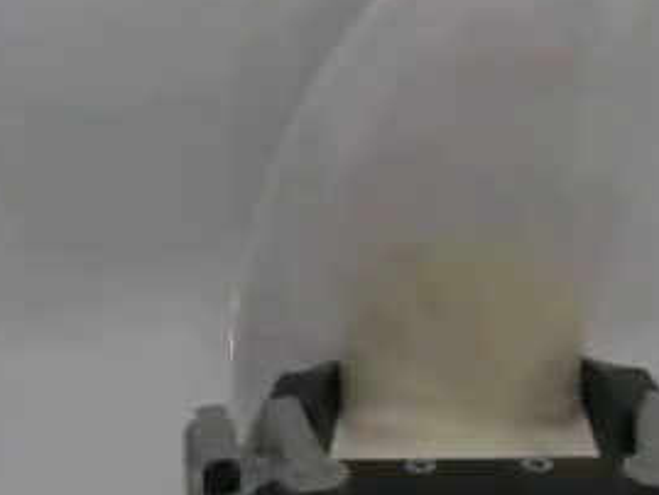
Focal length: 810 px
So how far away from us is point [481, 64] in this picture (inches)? 8.8 inches, roughly.
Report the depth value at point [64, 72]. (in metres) 0.233 metres, roughly.
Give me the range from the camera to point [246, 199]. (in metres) Point [246, 199] sits about 0.237 metres away.
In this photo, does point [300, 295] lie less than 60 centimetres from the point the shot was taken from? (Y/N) Y
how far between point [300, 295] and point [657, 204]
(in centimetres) Looks like 10.9 centimetres.
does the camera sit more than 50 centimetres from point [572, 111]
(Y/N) N
